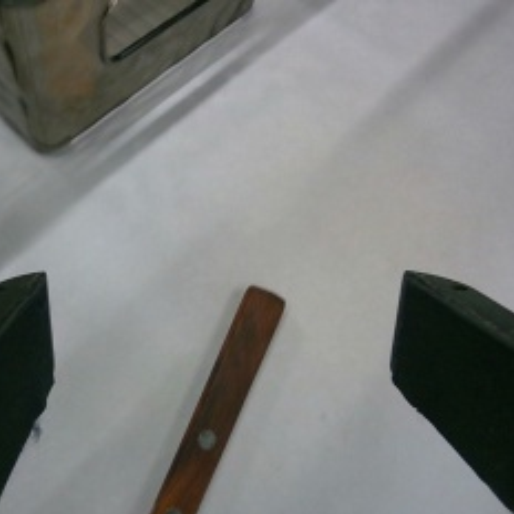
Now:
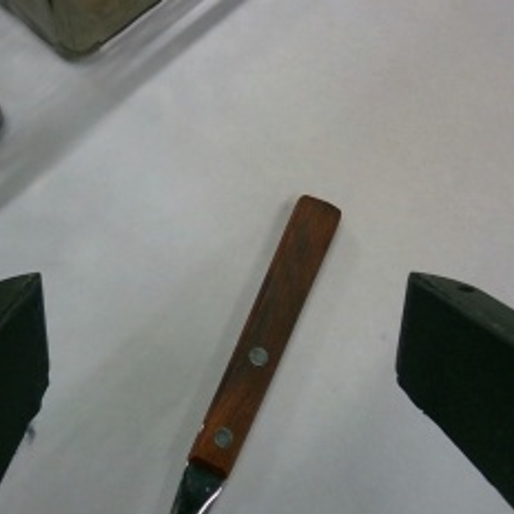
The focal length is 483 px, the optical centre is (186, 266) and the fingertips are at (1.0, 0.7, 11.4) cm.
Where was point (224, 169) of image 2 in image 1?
[181, 258]
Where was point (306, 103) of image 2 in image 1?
[256, 196]
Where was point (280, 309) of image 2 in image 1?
[228, 393]
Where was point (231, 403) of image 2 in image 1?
[181, 484]
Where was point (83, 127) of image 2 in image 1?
[51, 215]
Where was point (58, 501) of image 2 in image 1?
out of view
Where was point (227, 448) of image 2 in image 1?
out of view
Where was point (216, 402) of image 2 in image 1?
[167, 483]
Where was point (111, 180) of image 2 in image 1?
[76, 267]
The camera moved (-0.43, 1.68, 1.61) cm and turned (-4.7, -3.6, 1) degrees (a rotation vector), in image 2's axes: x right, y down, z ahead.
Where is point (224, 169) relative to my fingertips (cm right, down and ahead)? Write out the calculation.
Match in image 1: (181, 258)
Lens distortion: small
With the camera's turn undone = (181, 258) rotated by (4.7, 3.6, -1) degrees = (211, 218)
Shift in y = 218 - 169 = 49 px
Pixels from centre = 218 - 266 = -48 px
Depth = (focal length * move down - pixels from centre * move ahead) / shift = (483 * 1.68 - (-48) * 1.61) / 49 = (811.44 - (-77.28)) / 49 = 888.72 / 49 = 18.1 cm
Right of the camera = (x - centre x) * depth / focal length = (224 - 186) * 18.1 / 483 = 1.4 cm
Down from the camera = (y - centre y) * depth / focal length = (169 - 266) * 18.1 / 483 = -3.6 cm
Offset = (right, down, depth) - fingertips = (1.4, -3.6, 18.1) - (1.0, 0.7, 11.4) = (0.4, -4.3, 6.7) cm
Between the fingers? no
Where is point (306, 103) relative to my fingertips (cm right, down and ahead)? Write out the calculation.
Match in image 1: (256, 196)
Lens distortion: small
With the camera's turn undone = (256, 196) rotated by (4.7, 3.6, -1) degrees = (287, 152)
Shift in y = 152 - 103 = 49 px
Pixels from centre = 152 - 266 = -114 px
Depth = (focal length * move down - pixels from centre * move ahead) / shift = (483 * 1.68 - (-114) * 1.61) / 49 = (811.44 - (-183.54)) / 49 = 994.98 / 49 = 20.3 cm
Right of the camera = (x - centre x) * depth / focal length = (306 - 186) * 20.3 / 483 = 5.0 cm
Down from the camera = (y - centre y) * depth / focal length = (103 - 266) * 20.3 / 483 = -6.9 cm
Offset = (right, down, depth) - fingertips = (5.0, -6.9, 20.3) - (1.0, 0.7, 11.4) = (4.0, -7.6, 8.9) cm
Between the fingers? no
